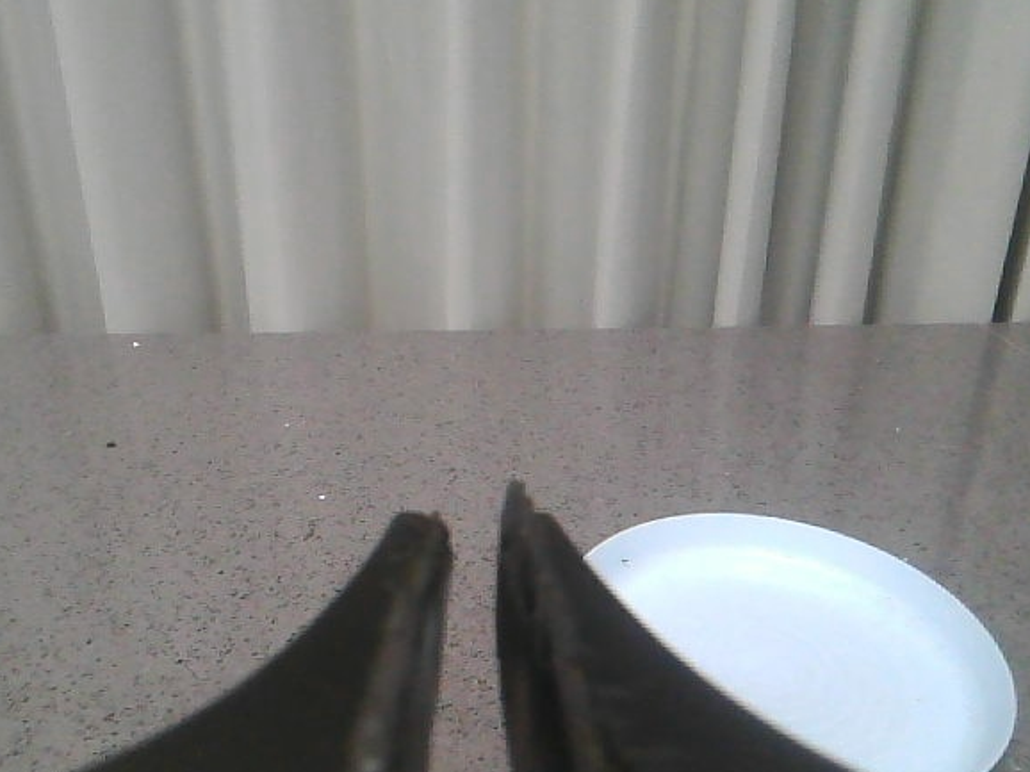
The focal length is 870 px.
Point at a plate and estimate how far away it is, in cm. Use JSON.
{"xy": [809, 648], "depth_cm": 39.7}
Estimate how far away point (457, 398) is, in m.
0.647
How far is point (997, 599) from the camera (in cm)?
42.6
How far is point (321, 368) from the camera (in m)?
0.704
